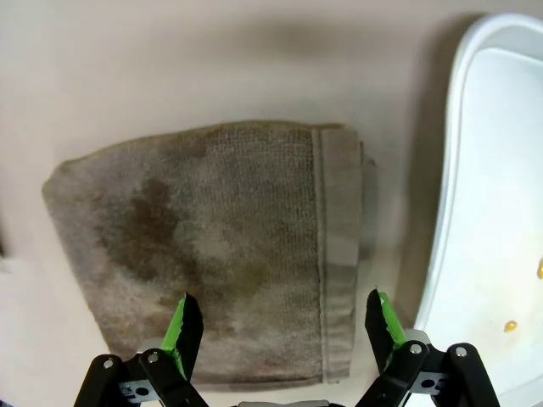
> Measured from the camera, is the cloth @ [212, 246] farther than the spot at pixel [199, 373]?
No.
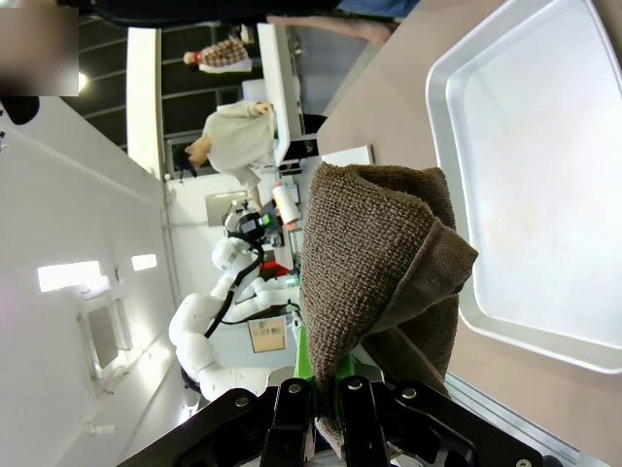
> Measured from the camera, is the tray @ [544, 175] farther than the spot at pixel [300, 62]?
No.
